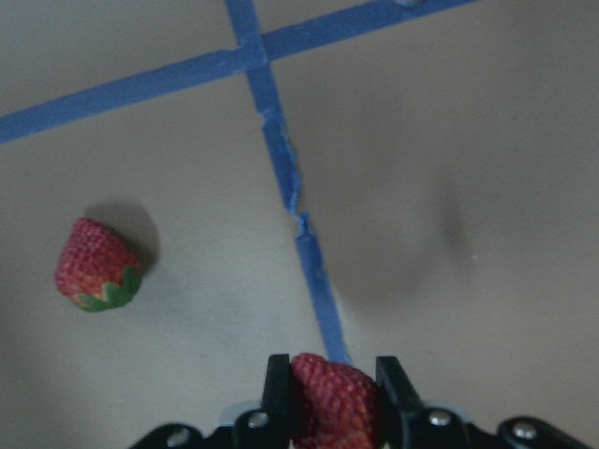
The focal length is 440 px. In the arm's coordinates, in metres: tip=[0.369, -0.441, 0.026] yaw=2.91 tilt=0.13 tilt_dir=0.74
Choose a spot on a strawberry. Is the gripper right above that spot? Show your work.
Strawberry: pixel (96, 275)
Spot straight below the gripper: (333, 382)
Gap right in the picture ≈ -0.088 m
Gap up in the picture ≈ 0.040 m
Picture right, in the arm's axes = (cos(yaw), sin(yaw)) = (cos(2.91), sin(2.91)) = (-0.973, 0.230)
Picture up, in the arm's axes = (-sin(yaw), cos(yaw)) = (-0.230, -0.973)
Move = gap right × picture right + gap up × picture up = -0.088 × (-0.973, 0.230) + 0.040 × (-0.230, -0.973) = (0.076, -0.059) m
New position = tip + move = (0.369, -0.441) + (0.076, -0.059) = (0.445, -0.500) m
Distance to move = √(0.076² + (-0.059)²) = 0.096 m
Lined up (within 0.02 m)? 0.096 ≥ 0.02, so no
